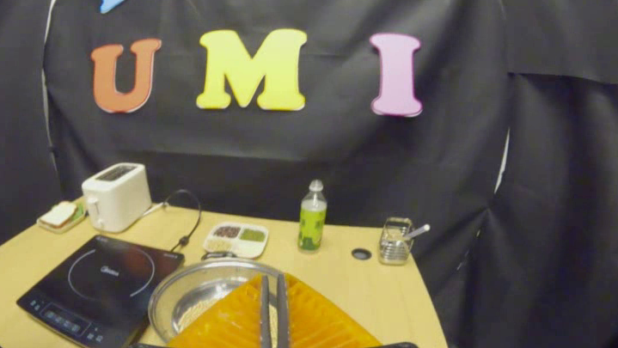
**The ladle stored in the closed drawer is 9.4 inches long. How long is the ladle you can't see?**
The ladle is 9.4 inches long.

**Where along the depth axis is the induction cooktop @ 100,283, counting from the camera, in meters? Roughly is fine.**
0.39

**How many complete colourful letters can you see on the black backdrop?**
Three

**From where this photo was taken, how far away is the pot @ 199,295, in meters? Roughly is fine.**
0.45

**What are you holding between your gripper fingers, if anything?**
Nothing

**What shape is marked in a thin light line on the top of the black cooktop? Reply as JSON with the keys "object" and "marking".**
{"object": "black cooktop", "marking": "circle"}

